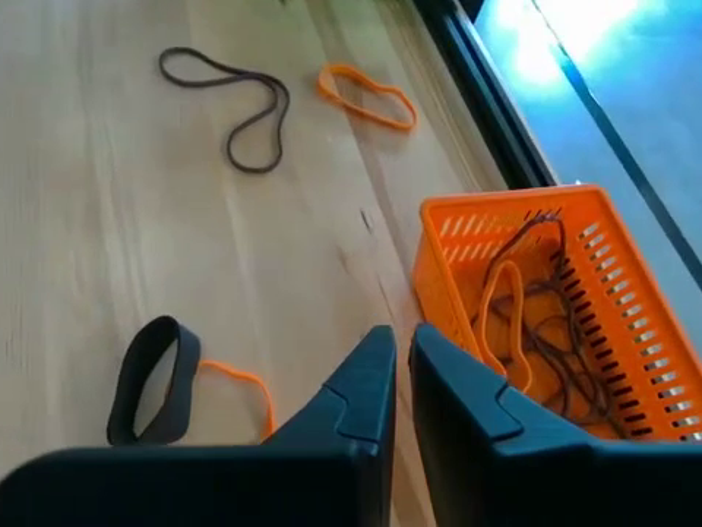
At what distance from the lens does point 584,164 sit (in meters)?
1.652

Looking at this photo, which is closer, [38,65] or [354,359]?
[354,359]

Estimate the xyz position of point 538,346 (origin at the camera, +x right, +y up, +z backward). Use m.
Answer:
(0.104, -0.046, -0.260)

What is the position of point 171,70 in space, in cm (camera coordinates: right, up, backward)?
(-11.3, 12.2, -30.2)

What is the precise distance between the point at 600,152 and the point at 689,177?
37.5 cm

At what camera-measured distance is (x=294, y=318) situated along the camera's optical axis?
24.3cm

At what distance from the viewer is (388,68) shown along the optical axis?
1.141 feet

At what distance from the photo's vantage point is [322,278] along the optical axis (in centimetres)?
25.7

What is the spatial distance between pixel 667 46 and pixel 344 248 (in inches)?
101.40

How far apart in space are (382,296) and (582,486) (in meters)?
0.221

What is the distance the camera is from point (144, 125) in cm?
27.9

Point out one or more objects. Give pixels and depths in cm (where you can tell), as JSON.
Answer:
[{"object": "black band", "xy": [155, 382]}, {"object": "orange basket", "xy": [574, 322], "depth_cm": 26.8}]

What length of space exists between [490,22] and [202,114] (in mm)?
2003

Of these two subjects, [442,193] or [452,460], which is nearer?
[452,460]

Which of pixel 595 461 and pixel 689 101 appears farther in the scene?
pixel 689 101

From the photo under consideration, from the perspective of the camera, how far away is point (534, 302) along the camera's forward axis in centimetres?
27.4

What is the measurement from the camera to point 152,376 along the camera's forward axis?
215 millimetres

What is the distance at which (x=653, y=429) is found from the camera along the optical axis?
9.15 inches
